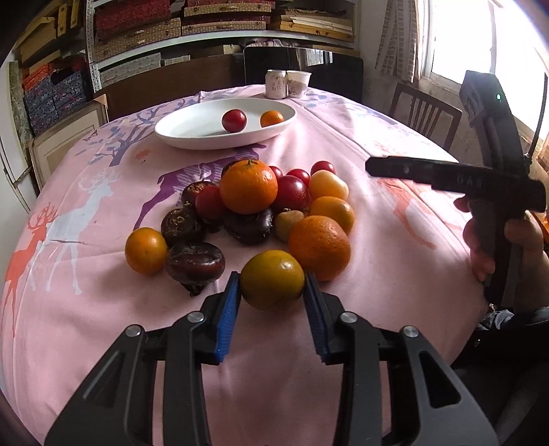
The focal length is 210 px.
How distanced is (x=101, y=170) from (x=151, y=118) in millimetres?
286

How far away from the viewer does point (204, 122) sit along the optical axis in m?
0.377

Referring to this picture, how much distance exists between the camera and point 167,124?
33.2 cm

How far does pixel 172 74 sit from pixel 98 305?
1308 millimetres

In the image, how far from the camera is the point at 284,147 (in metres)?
0.308

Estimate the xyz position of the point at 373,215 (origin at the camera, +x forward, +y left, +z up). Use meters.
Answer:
(0.200, -0.105, 0.011)

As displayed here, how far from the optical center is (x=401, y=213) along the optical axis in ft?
0.662

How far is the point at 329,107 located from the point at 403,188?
36.4cm

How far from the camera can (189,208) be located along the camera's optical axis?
0.185 m

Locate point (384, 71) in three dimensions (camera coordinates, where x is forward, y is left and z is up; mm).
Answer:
(1103, -852, 1166)

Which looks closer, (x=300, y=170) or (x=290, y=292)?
(x=290, y=292)

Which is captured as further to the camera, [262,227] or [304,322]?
[262,227]

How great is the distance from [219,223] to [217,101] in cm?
37.8

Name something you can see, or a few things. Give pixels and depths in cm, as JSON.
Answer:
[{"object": "yellow-green orange", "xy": [272, 280], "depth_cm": 10.4}, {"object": "white oval dish", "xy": [191, 126], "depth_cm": 36.1}, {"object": "dark chair", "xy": [425, 113], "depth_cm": 67.4}]

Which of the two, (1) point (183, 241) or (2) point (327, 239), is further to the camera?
(1) point (183, 241)

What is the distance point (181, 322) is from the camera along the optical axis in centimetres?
6.9

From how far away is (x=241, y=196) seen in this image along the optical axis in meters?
0.153

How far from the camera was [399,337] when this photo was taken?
6.2cm
